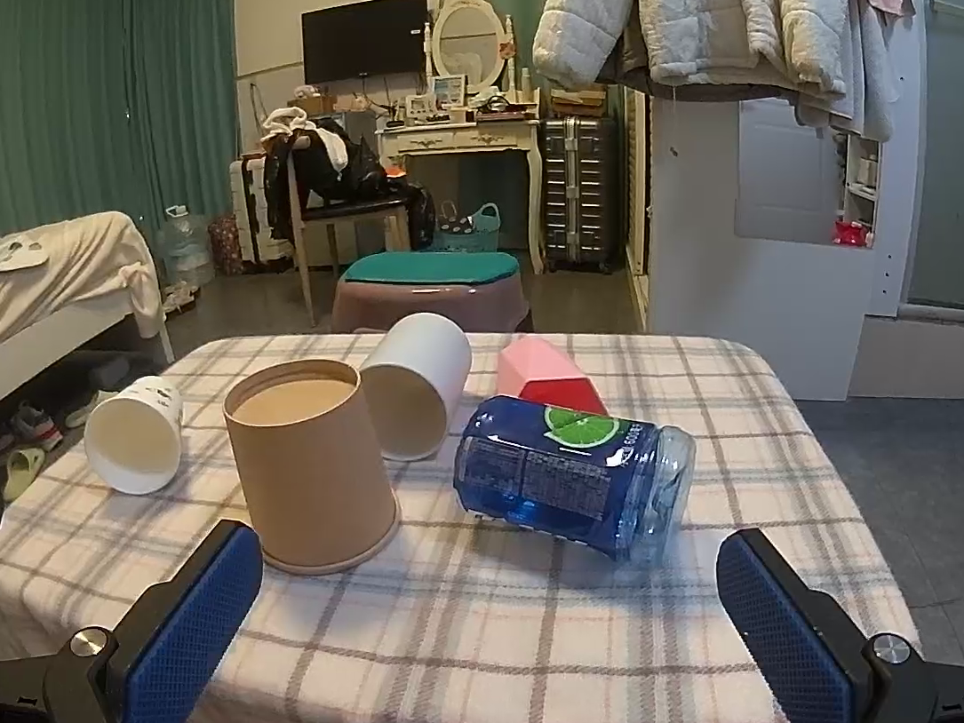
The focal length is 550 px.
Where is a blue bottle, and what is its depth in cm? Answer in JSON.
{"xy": [608, 484], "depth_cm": 23.1}
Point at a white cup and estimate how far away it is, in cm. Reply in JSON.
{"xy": [134, 428], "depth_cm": 30.6}
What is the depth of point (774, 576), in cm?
8.3
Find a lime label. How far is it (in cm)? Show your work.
Position in the image: (573, 428)
Edge pixels: (547, 424), (614, 436)
Span in pixels = √((614 − 547)² + (436 − 424)²) = 68 px
True span ≈ 3.3 cm
Distance from the camera = focal length × true span ÷ span in pixels = 550 × 3.3 ÷ 68 = 26.7 cm
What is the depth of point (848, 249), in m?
1.153
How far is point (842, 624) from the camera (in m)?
0.067
